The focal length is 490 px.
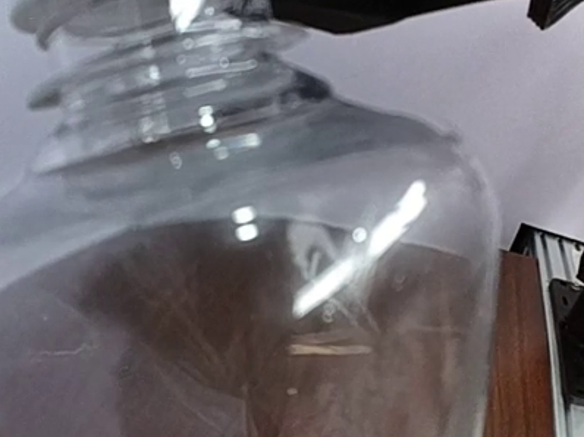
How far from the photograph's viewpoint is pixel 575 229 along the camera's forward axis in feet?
2.17

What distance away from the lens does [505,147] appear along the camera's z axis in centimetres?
62.9

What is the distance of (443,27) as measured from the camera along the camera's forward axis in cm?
56.9

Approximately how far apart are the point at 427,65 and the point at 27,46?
545 millimetres

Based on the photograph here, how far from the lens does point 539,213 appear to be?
2.189 feet

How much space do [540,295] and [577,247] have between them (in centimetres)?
16.7

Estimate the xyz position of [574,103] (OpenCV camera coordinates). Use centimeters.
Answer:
(37.4, -15.2, 56.9)

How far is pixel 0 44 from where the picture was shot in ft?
1.78

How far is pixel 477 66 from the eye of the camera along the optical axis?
1.913 feet

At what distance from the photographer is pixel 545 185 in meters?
0.64

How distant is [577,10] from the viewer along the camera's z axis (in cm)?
50.6

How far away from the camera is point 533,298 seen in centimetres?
55.1

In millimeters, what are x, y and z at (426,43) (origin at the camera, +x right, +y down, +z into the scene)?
(170, -223, 586)

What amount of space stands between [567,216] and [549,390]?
0.32m

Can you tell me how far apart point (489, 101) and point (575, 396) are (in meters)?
0.38

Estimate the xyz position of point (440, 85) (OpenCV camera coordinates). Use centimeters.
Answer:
(19.5, -17.4, 61.1)
